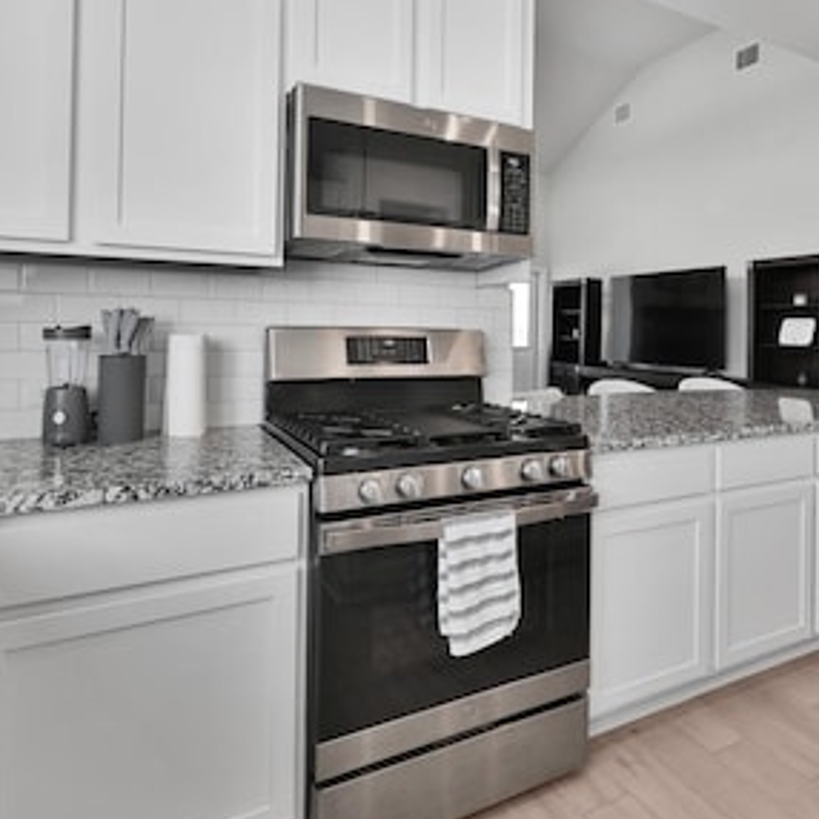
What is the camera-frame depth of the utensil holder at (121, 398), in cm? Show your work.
Edges: (122, 352), (119, 444)
Actual size parallel to the image plane ≈ 23.2 cm
Size in pixels = √((122 - 119)² + (444 - 352)²) = 92 px
Focal length ≈ 690 px
Distance from the camera = focal length · actual size / size in pixels = 690 · 23.2 / 92 = 174.0 cm
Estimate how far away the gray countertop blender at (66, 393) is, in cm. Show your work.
Edges: (67, 325), (65, 447)
Actual size parallel to the image plane ≈ 30.2 cm
Size in pixels = √((67 - 65)² + (447 - 325)²) = 122 px
Distance from the camera = focal length · actual size / size in pixels = 690 · 30.2 / 122 = 170.8 cm
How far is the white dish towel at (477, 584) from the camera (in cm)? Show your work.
Edges: (472, 516), (481, 650)
Actual size parallel to the image plane ≈ 31.5 cm
Size in pixels = √((481 - 472)² + (650 - 516)²) = 134 px
Distance from the camera = focal length · actual size / size in pixels = 690 · 31.5 / 134 = 162.2 cm
